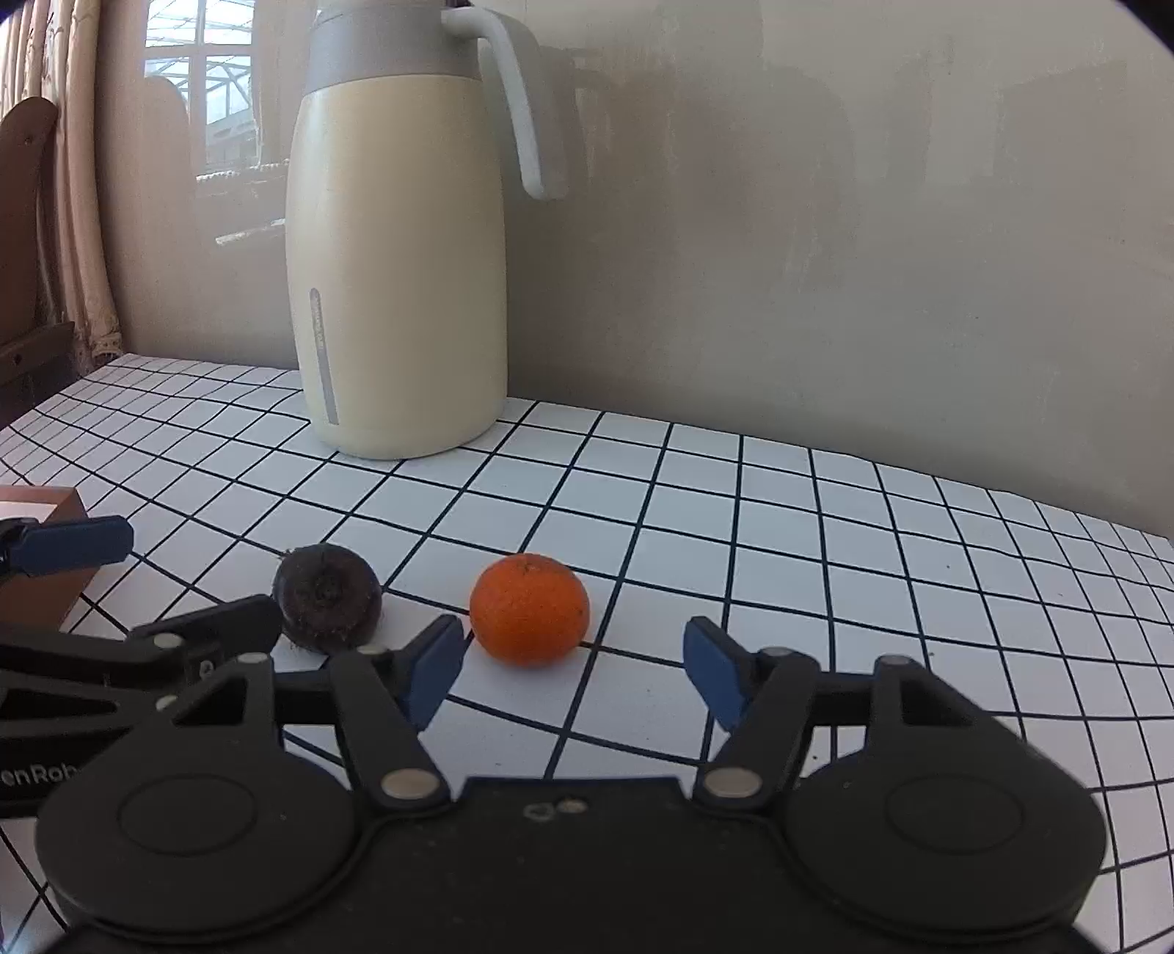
In a horizontally mirrored copy of this shot, the dark fruit at (328, 594) sits on which side of the orange fruit at (527, 604), left or right?
1) right
2) left

1

Suppose the frame gets spun around a half turn. Would the dark fruit at (328, 594) then be to the left or right of the orange fruit at (527, 604)?
1) left
2) right

2

Suppose the picture is drawn on a screen starting at its bottom row. Which shows up first, the dark fruit at (328, 594) or the cream thermos jug?
1) the dark fruit
2) the cream thermos jug

1

